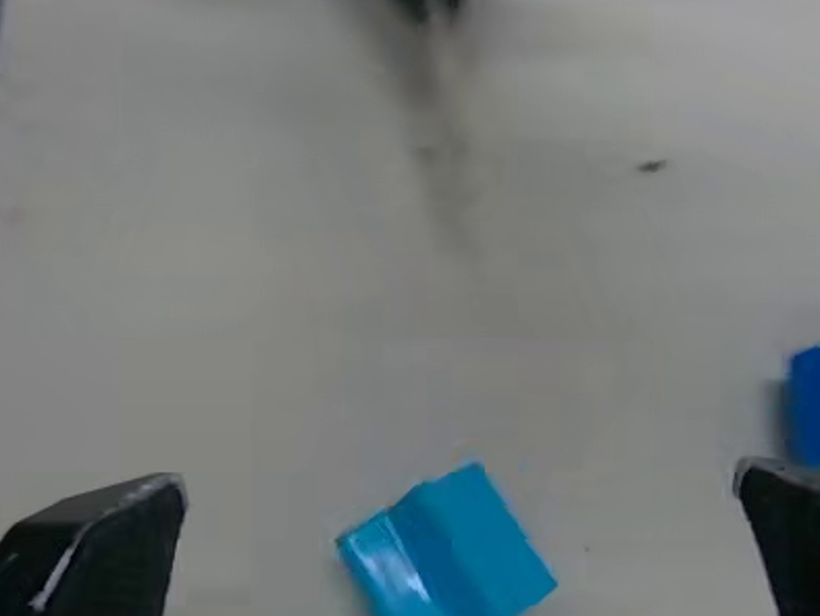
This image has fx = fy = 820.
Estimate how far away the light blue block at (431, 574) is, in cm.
15.5
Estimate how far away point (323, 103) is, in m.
0.20
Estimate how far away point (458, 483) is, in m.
0.16
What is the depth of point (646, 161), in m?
0.21
